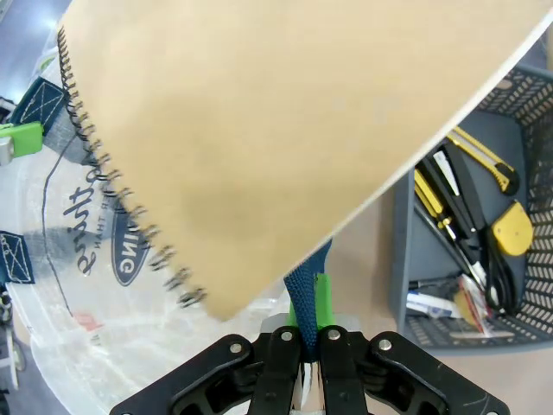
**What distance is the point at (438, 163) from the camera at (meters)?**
0.330

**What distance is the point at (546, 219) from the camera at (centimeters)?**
29.1

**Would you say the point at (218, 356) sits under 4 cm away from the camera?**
no

